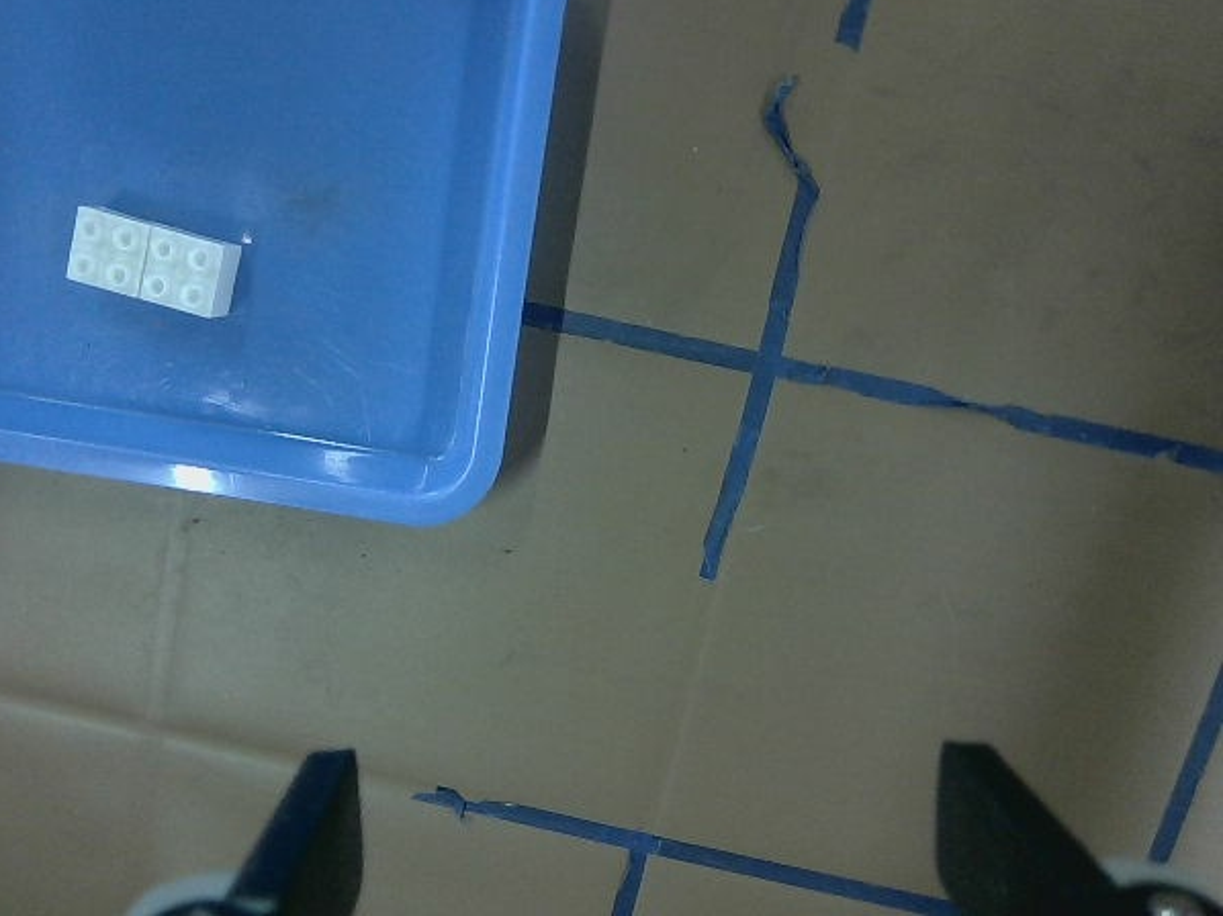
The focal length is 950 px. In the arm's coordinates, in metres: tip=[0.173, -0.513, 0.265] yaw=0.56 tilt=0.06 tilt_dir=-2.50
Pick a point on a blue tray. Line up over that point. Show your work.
Blue tray: at (326, 99)
Going straight down, the gripper lands at: (634, 483)
Offset right in the picture ≈ -0.130 m
Offset up in the picture ≈ 0.170 m
Picture right, in the arm's axes = (cos(yaw), sin(yaw)) = (cos(0.56), sin(0.56)) = (0.847, 0.531)
Picture up, in the arm's axes = (-sin(yaw), cos(yaw)) = (-0.531, 0.847)
Move = offset right × picture right + offset up × picture up = -0.130 × (0.847, 0.531) + 0.170 × (-0.531, 0.847) = (-0.200, 0.075) m
New position = tip + move = (0.173, -0.513) + (-0.200, 0.075) = (-0.027, -0.438) m
Distance to move = √((-0.200)² + 0.075²) = 0.214 m
Already lined up (within 0.02 m)? 0.214 ≥ 0.02, so no
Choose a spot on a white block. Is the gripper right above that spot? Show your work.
White block: at (107, 252)
Going straight down, the gripper lands at: (634, 483)
Offset right in the picture ≈ -0.223 m
Offset up in the picture ≈ 0.107 m
Picture right, in the arm's axes = (cos(yaw), sin(yaw)) = (cos(0.56), sin(0.56)) = (0.847, 0.531)
Picture up, in the arm's axes = (-sin(yaw), cos(yaw)) = (-0.531, 0.847)
Move = offset right × picture right + offset up × picture up = -0.223 × (0.847, 0.531) + 0.107 × (-0.531, 0.847) = (-0.246, -0.028) m
New position = tip + move = (0.173, -0.513) + (-0.246, -0.028) = (-0.073, -0.541) m
Distance to move = √((-0.246)² + (-0.028)²) = 0.248 m
Lined up (within 0.02 m)? 0.248 ≥ 0.02, so no
